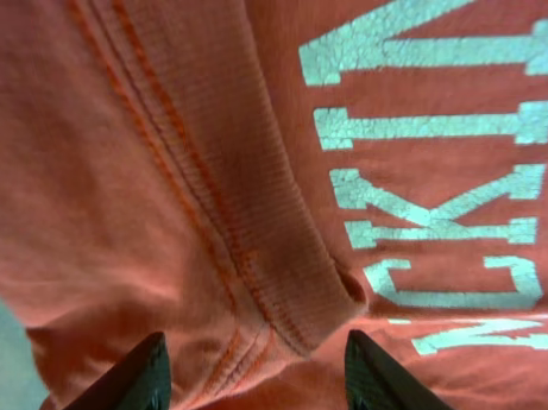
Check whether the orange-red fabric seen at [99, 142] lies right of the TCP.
no
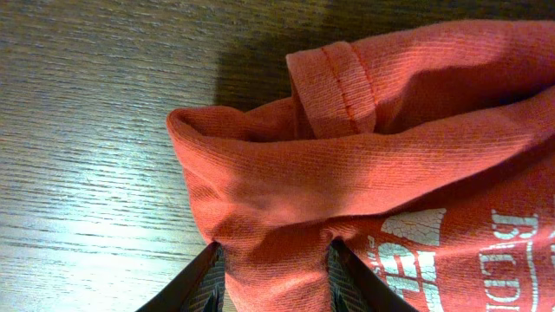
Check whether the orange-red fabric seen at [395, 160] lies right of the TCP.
yes
